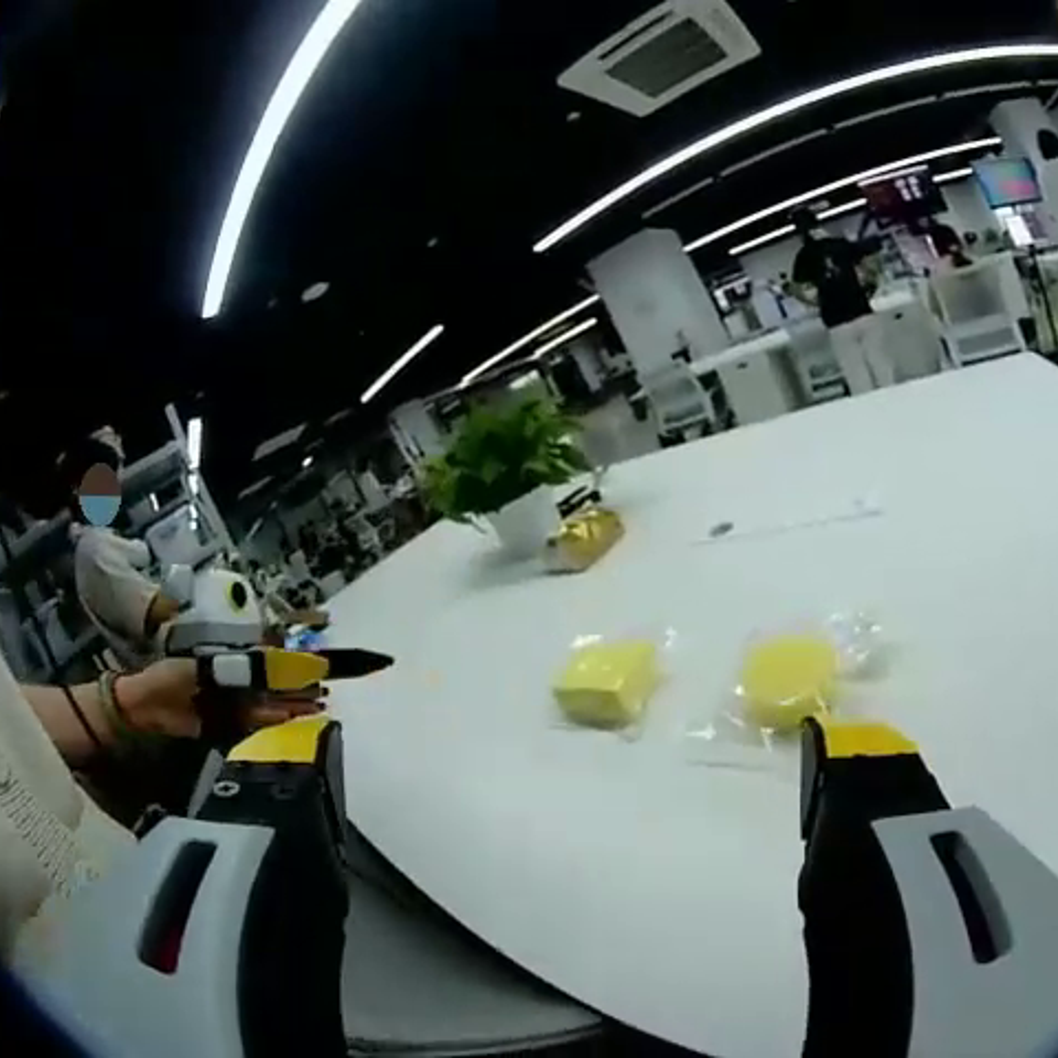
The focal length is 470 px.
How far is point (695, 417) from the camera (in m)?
3.412
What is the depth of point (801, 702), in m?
0.278
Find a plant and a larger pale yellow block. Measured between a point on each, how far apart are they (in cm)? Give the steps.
Plant: pixel (510, 450), depth ≈ 91.4 cm
Larger pale yellow block: pixel (602, 688), depth ≈ 39.3 cm
Difference in the image plane ≈ 32.4 cm
Depth difference = 91.4 - 39.3 = 52.1 cm
Total distance = sqrt(difference in the image plane^2 + depth difference^2) = sqrt(32.4^2 + 52.1^2) = 61.4 cm
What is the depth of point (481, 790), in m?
0.385
